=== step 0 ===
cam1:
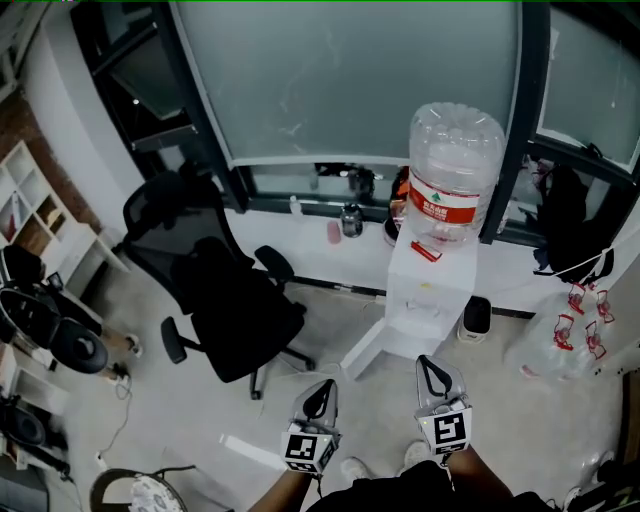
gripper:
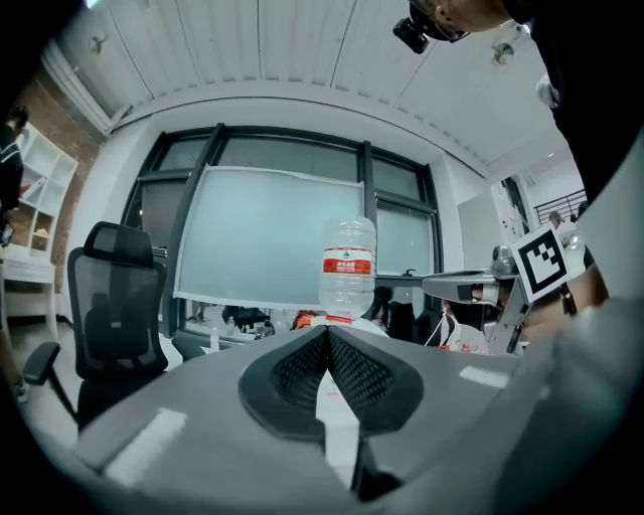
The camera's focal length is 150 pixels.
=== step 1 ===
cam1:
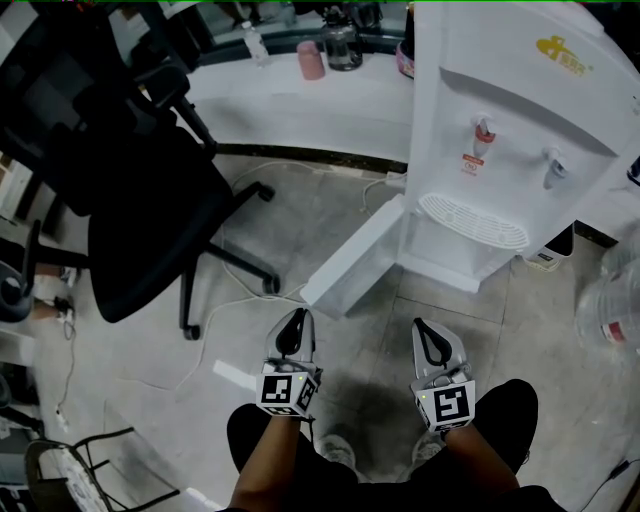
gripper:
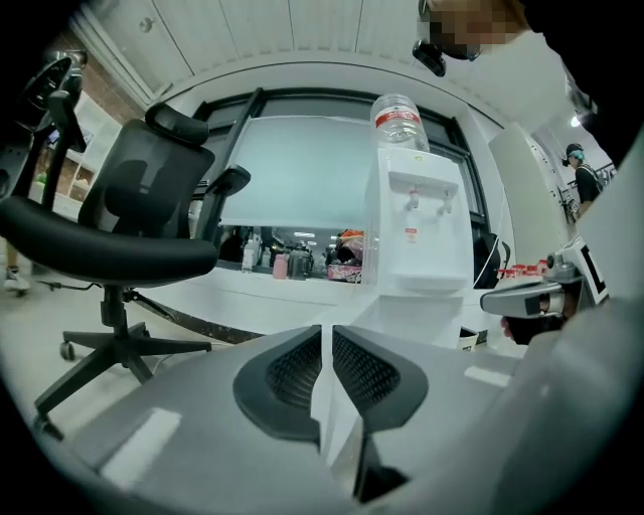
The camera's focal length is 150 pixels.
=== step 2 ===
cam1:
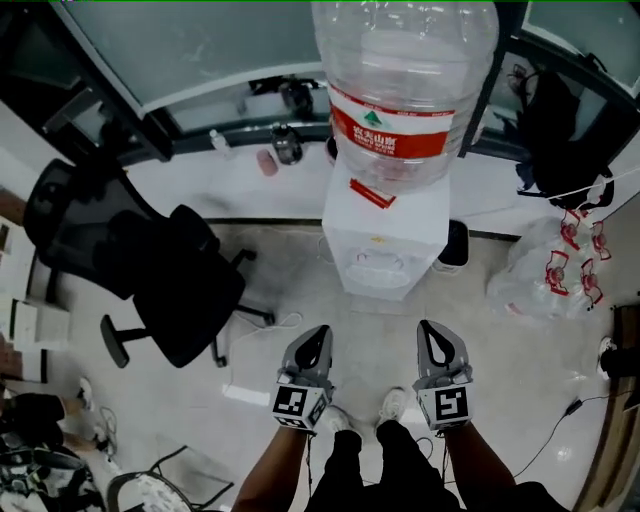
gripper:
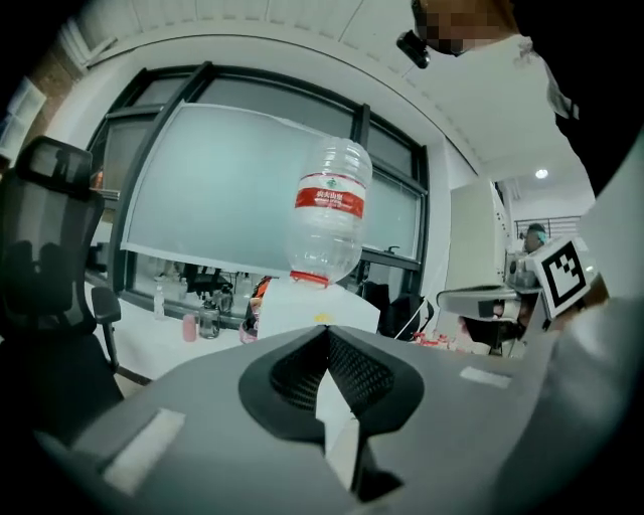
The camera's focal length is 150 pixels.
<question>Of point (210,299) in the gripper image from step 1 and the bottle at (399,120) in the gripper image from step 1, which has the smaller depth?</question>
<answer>Looks like the bottle at (399,120) in the gripper image from step 1.</answer>
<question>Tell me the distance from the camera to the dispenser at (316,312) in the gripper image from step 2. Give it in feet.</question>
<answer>Depth: 1 ft.</answer>
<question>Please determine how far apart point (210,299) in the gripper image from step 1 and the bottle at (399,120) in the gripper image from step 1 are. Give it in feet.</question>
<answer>It comes to 4 ft.</answer>
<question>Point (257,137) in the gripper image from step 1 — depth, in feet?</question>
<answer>The camera is 4 ft from point (257,137) in the gripper image from step 1.</answer>
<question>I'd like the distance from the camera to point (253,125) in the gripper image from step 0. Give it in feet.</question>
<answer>That's 4 ft.</answer>
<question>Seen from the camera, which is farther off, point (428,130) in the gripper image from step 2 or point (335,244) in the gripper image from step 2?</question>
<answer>Point (428,130) in the gripper image from step 2, I'd say.</answer>
